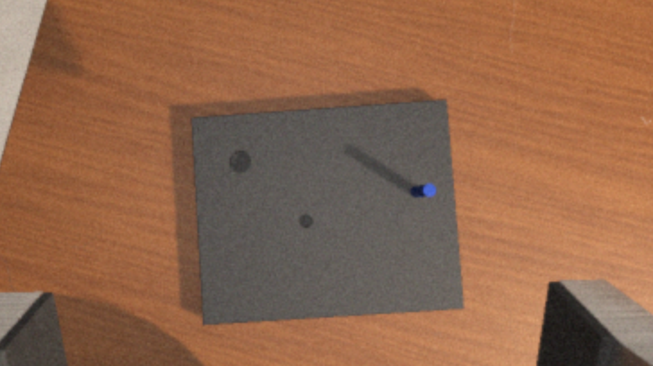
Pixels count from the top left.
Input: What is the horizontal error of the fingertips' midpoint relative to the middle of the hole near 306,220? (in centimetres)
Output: 2.0 centimeters.
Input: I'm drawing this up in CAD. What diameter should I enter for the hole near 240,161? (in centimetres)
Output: 1.0 centimeters.
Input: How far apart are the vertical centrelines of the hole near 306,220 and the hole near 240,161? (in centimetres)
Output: 4.0 centimeters.
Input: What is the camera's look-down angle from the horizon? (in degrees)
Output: 86°.
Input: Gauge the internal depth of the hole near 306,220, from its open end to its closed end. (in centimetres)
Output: 0.4 centimeters.
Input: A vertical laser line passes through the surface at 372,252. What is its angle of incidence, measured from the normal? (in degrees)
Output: 0°.
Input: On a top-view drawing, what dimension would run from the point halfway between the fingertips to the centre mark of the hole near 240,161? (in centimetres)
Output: 5.5 centimeters.
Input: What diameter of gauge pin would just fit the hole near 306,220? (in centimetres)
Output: 0.6 centimeters.
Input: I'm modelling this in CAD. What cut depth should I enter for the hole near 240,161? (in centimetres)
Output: 0.6 centimeters.
